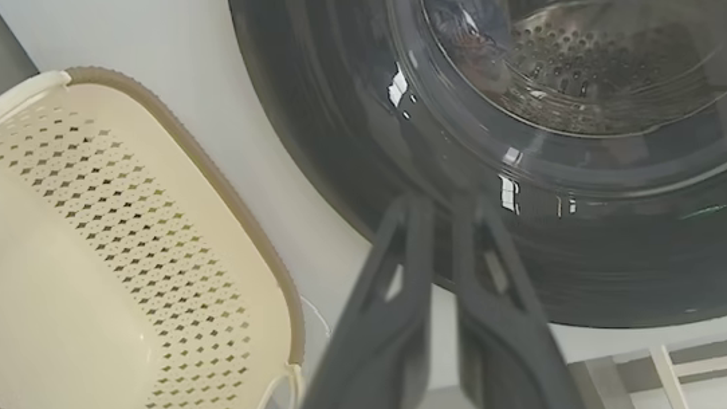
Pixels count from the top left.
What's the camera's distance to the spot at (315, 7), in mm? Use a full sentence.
The spot at (315, 7) sits 455 mm from the camera.

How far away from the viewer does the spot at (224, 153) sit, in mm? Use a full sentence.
From the lens, the spot at (224, 153) is about 560 mm away.

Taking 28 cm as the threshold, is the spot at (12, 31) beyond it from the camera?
yep

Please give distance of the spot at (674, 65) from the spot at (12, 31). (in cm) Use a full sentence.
The 3D distance between the spot at (674, 65) and the spot at (12, 31) comes to 55.2 cm.

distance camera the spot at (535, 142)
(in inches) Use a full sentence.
The spot at (535, 142) sits 19.5 in from the camera.

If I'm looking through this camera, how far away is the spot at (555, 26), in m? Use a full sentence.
The estimated depth of the spot at (555, 26) from the camera is 0.457 m.

